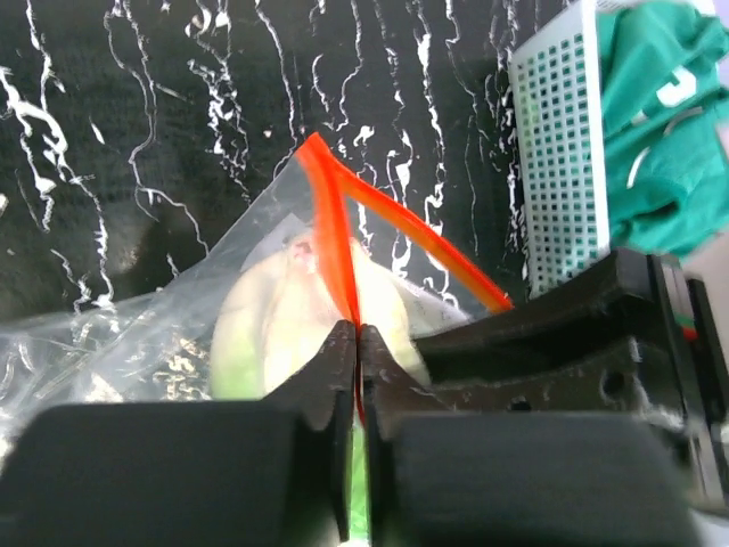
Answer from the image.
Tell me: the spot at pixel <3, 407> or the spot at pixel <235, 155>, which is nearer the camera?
Of the spot at pixel <3, 407> and the spot at pixel <235, 155>, the one in front from the camera's view is the spot at pixel <3, 407>.

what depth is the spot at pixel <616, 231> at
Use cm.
The spot at pixel <616, 231> appears at a camera distance of 42.9 cm.

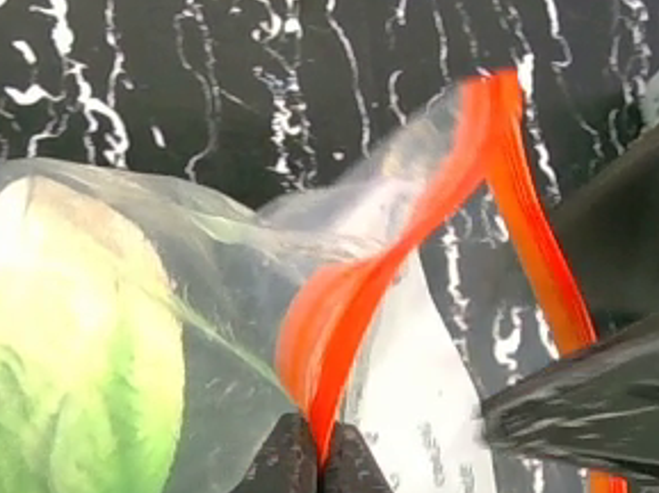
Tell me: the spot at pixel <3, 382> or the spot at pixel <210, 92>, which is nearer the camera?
Of the spot at pixel <3, 382> and the spot at pixel <210, 92>, the one in front from the camera's view is the spot at pixel <3, 382>.

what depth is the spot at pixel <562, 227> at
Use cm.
The spot at pixel <562, 227> appears at a camera distance of 26.5 cm.

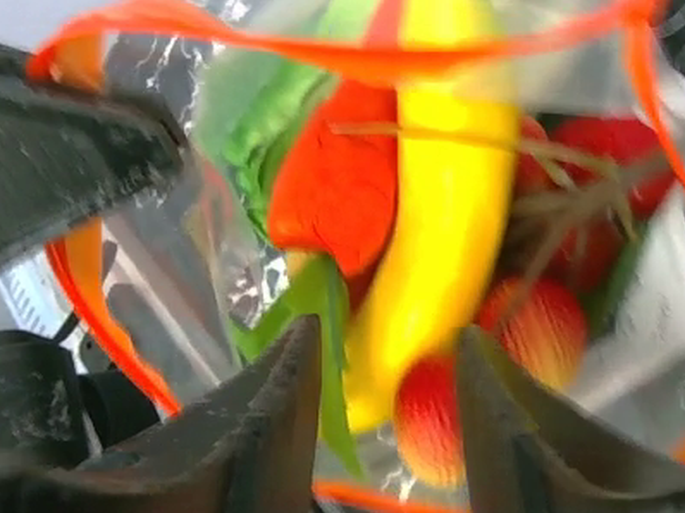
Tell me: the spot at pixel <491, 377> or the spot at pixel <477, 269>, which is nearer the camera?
Of the spot at pixel <491, 377> and the spot at pixel <477, 269>, the one in front from the camera's view is the spot at pixel <491, 377>.

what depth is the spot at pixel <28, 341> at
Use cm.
The spot at pixel <28, 341> appears at a camera distance of 35.1 cm.

